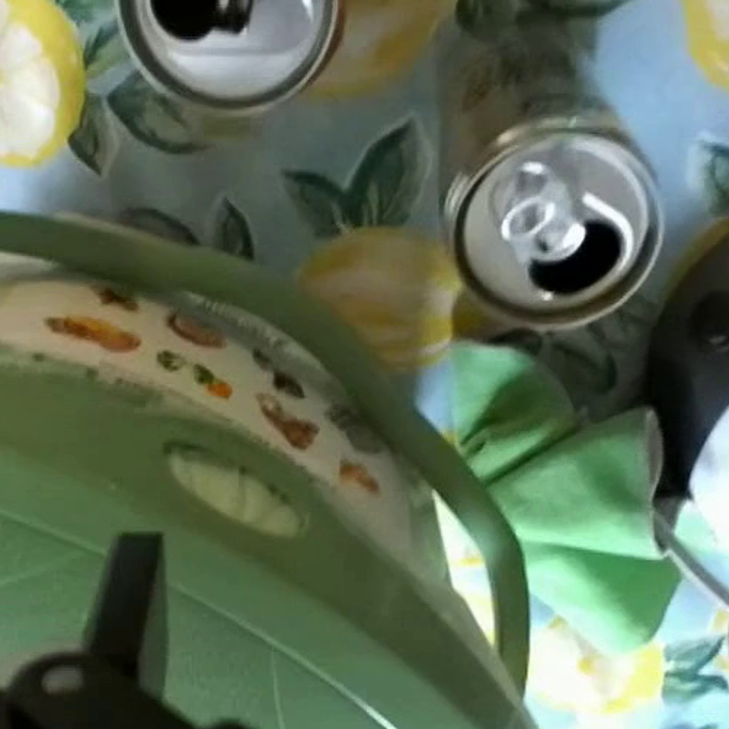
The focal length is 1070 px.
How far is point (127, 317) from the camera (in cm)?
36.3
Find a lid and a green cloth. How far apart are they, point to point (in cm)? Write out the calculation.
Lid: at (558, 207), depth ~ 27.0 cm
Green cloth: at (571, 476), depth ~ 44.0 cm
Difference in the image plane ~ 9.1 cm
Depth difference = 44.0 - 27.0 = 17.0 cm
Distance = sqrt(difference in the image plane**2 + depth difference**2) = sqrt(9.1**2 + 17.0**2) = 19.3 cm
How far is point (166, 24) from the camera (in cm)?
26.1
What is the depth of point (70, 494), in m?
0.274
